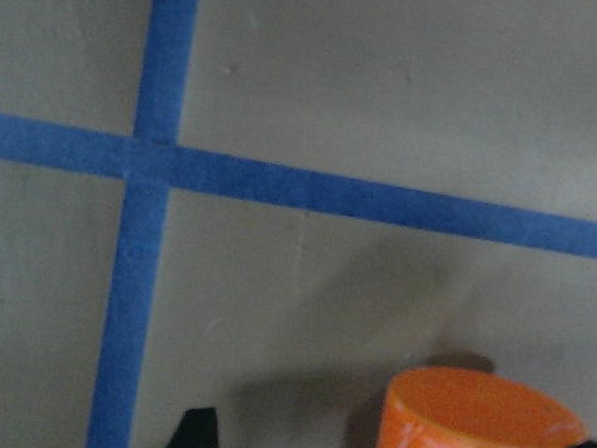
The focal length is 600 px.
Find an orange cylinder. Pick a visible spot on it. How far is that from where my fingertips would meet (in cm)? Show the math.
Where the fingertips would meet: pixel (395, 419), depth ≈ 16.0 cm
Orange cylinder: pixel (473, 442), depth ≈ 12.4 cm
Ahead = object depth - fingertip depth = 12.4 - 16.0 = -3.6 cm
Right of the fingertips ≈ 1.3 cm
Down from the fingertips ≈ -0.8 cm
Distance = sqrt(ahead^2 + right^2 + down^2) = sqrt((-3.6)^2 + 1.3^2 + (-0.8)^2) = 3.9 cm
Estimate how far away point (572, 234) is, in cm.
16.9
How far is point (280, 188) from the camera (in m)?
0.150
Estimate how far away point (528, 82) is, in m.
0.160
